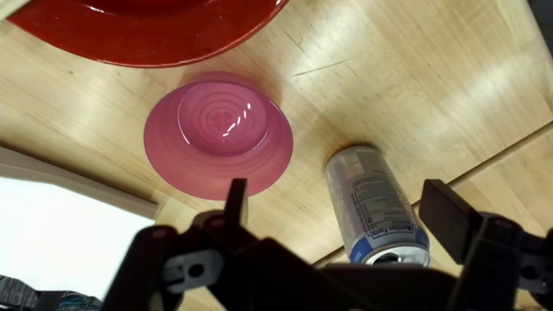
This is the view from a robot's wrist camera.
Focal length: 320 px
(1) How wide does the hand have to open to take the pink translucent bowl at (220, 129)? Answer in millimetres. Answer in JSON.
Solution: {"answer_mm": 115}
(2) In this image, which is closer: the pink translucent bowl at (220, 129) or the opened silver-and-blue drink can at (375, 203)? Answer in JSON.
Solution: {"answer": "opened silver-and-blue drink can"}
